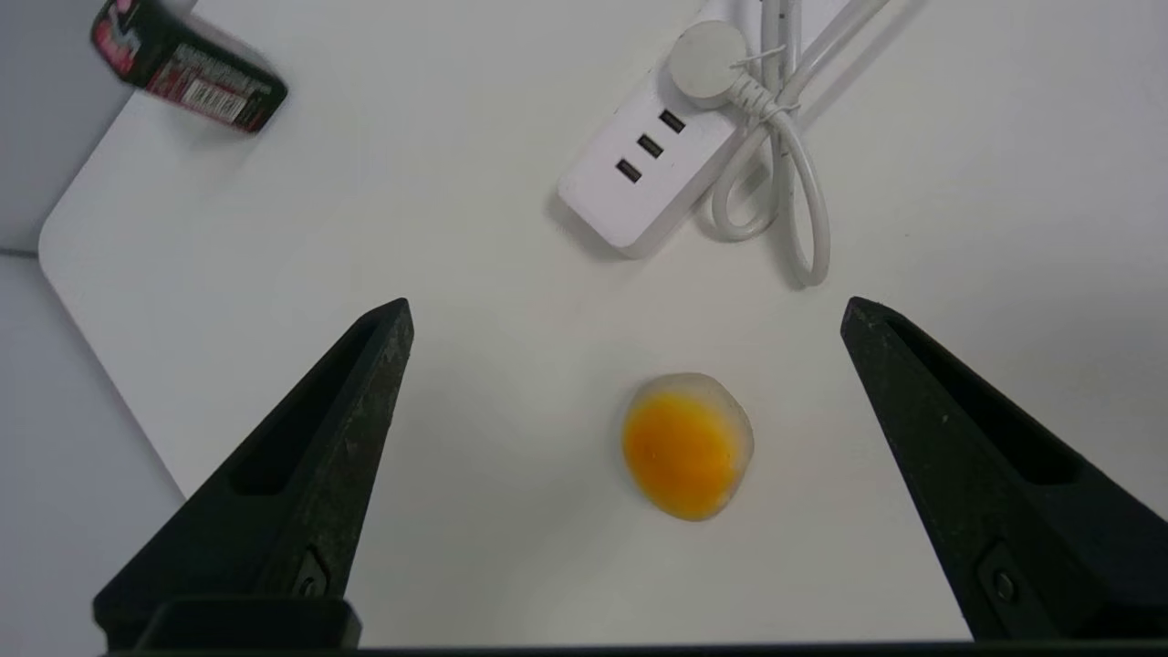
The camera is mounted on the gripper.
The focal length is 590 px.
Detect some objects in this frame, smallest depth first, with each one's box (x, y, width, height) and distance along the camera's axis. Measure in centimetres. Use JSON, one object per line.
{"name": "white power strip", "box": [558, 0, 288, 258], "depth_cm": 26.2}
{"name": "black red box", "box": [90, 0, 197, 133], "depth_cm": 31.1}

